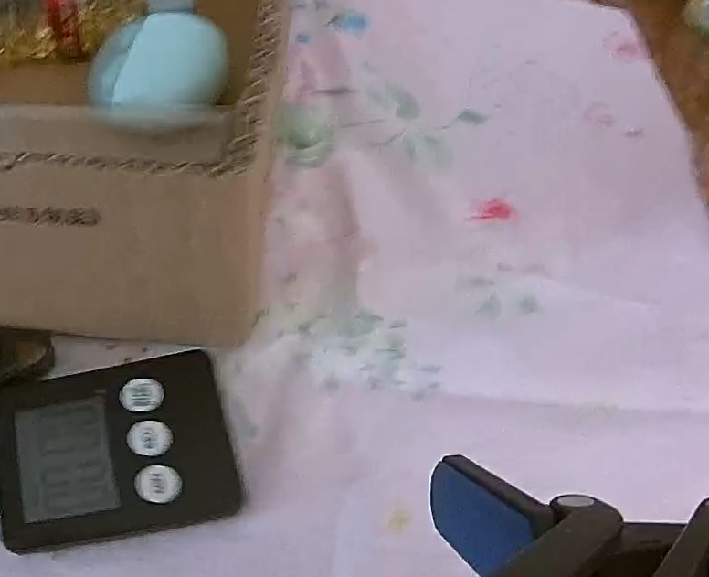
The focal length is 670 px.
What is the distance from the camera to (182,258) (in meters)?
0.164

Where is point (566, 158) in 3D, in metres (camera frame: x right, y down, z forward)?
(0.093, -0.055, 0.282)

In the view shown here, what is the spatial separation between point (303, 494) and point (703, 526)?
0.122 meters

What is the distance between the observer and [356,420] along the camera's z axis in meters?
0.199

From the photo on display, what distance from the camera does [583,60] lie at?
334 millimetres

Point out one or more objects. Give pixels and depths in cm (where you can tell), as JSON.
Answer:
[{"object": "black digital timer", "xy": [114, 463], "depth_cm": 17.3}, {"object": "open cardboard box", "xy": [18, 239], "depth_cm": 15.7}, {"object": "red band", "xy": [64, 5]}, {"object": "pale blue oval case", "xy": [157, 74], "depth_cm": 22.2}]

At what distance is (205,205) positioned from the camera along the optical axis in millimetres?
149

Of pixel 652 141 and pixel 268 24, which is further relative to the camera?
pixel 652 141

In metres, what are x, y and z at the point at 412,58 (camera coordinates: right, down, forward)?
(0.031, -0.109, 0.312)

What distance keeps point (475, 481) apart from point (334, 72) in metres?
0.223

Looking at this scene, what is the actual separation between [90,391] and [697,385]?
0.204 metres

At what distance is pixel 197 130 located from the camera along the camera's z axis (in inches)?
6.88

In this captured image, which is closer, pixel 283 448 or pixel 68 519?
pixel 68 519

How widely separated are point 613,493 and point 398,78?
198 millimetres

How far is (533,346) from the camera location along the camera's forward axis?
223 millimetres

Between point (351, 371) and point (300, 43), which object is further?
point (300, 43)

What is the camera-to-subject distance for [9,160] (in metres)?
0.137

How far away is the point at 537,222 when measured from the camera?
25.7cm
